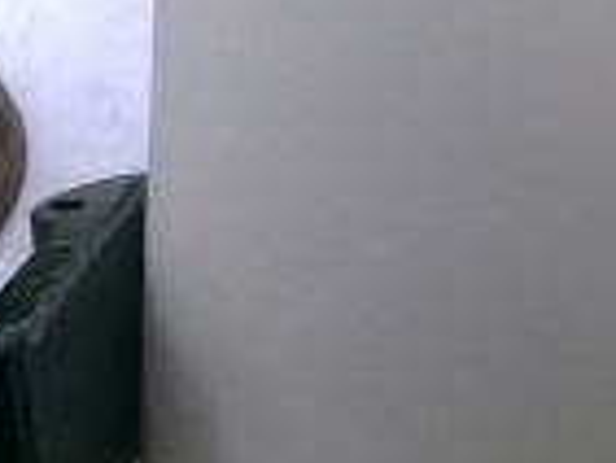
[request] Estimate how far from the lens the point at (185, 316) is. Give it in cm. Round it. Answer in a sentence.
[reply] Measured from the camera, the point at (185, 316) is 8 cm away.
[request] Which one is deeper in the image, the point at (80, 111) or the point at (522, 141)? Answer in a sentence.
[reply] Between the point at (522, 141) and the point at (80, 111), the greater distance from the camera belongs to the point at (80, 111).
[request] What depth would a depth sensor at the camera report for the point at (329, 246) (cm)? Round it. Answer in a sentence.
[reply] The z-distance from the camera to the point at (329, 246) is 7 cm.
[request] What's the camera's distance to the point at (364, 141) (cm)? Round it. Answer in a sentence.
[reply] From the lens, the point at (364, 141) is about 7 cm away.
